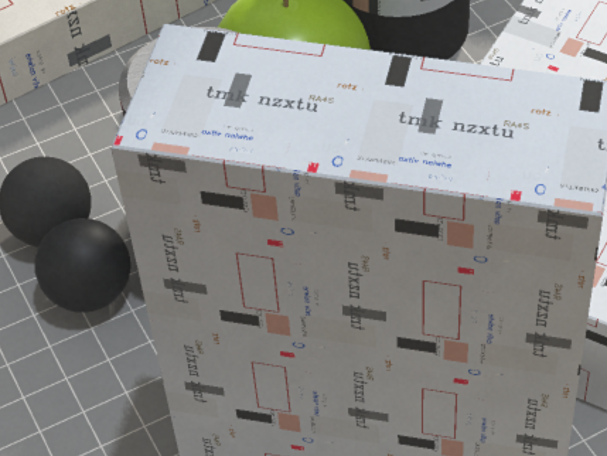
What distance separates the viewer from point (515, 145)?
47.2 centimetres

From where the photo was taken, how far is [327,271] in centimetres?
50.5

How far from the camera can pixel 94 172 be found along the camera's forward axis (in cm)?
76.5

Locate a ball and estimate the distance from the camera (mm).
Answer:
(43, 197), 704 mm

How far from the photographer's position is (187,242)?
51.0 cm

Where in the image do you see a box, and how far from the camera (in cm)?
(368, 275), 50.1 cm

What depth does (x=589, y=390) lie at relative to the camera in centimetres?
65.3

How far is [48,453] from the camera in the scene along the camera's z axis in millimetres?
661

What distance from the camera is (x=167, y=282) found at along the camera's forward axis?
0.531 meters

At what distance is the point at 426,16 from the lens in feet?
2.528
